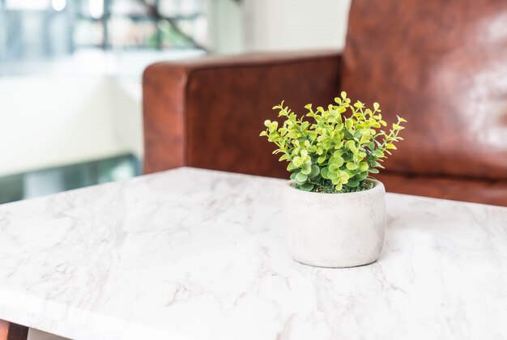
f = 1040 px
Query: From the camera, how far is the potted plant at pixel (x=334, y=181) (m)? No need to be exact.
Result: 1.08 m.
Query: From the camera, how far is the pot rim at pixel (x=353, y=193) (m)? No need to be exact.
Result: 1.08 m.
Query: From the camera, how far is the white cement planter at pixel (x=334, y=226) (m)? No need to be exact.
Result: 1.08 m.
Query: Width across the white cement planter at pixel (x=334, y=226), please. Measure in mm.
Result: 104 mm.
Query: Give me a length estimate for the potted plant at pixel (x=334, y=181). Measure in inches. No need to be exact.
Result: 7 in.
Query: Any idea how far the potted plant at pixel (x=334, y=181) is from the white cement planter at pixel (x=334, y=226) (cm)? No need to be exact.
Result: 5 cm.
